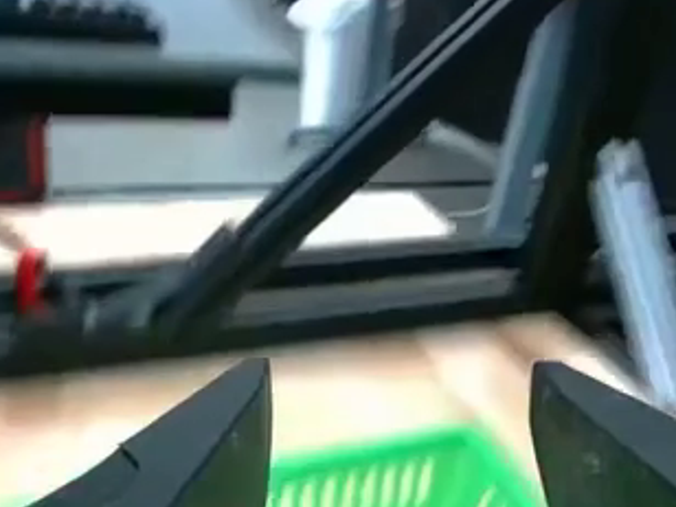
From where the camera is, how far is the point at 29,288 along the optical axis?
0.325 metres

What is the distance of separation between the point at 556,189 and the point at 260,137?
8.515 ft

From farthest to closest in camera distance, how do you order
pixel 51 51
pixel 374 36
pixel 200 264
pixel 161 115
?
pixel 374 36
pixel 161 115
pixel 51 51
pixel 200 264

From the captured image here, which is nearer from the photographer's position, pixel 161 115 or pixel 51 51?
pixel 51 51

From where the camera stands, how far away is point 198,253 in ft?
1.110

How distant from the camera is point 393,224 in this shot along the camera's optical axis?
0.493m

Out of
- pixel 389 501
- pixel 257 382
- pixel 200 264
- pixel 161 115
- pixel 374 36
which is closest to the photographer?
pixel 257 382

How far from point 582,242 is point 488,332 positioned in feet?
0.250

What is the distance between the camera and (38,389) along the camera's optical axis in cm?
31.0

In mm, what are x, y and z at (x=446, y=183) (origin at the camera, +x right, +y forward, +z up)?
(423, 2784, 273)

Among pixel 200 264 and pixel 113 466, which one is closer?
pixel 113 466

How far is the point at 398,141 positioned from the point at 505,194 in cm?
14.8

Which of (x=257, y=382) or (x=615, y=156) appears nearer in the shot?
(x=257, y=382)

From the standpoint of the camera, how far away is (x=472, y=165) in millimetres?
2982

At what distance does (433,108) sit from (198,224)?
18.3cm

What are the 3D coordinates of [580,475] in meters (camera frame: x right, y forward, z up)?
(0.030, 0.087, -0.028)

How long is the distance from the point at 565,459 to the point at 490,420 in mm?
249

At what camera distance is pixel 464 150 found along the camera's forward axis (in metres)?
3.165

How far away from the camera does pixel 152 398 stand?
1.030 feet

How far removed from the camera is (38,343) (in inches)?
12.22

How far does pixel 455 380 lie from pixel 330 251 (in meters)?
0.113

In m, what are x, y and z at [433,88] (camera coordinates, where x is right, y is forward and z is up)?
(0.045, 0.335, 0.077)

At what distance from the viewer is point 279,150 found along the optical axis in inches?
109.94
